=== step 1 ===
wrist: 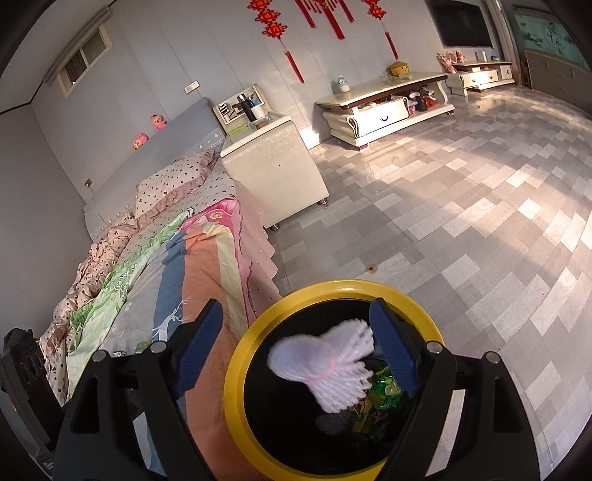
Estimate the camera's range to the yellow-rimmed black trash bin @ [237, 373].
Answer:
26.4 centimeters
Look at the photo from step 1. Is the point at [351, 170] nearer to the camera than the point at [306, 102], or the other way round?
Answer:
the point at [351, 170]
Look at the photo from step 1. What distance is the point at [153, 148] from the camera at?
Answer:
172.7 centimeters
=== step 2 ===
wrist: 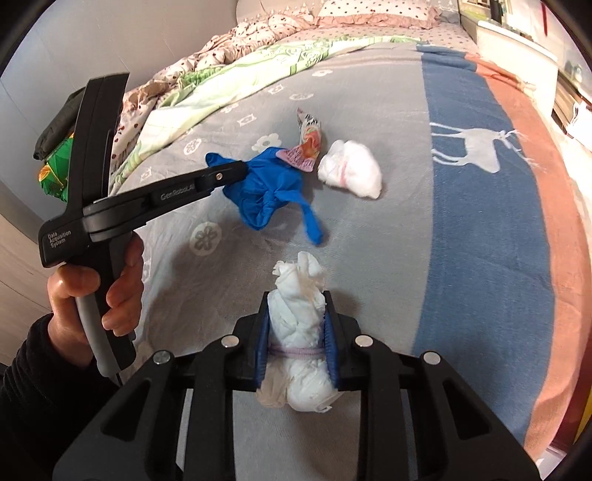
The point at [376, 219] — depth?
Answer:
19.1 centimeters
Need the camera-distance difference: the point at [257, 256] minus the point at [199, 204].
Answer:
-7.6 centimeters
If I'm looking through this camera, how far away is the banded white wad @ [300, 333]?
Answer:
9.3 centimeters
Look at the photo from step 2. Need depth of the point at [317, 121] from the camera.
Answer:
30.2 centimeters
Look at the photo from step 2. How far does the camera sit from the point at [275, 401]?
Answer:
8.4 centimeters
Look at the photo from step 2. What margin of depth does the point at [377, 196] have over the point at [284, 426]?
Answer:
8.1 centimeters
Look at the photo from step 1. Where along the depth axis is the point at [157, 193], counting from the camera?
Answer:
153.7 centimeters
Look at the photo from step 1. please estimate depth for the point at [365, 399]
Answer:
31.3 centimeters
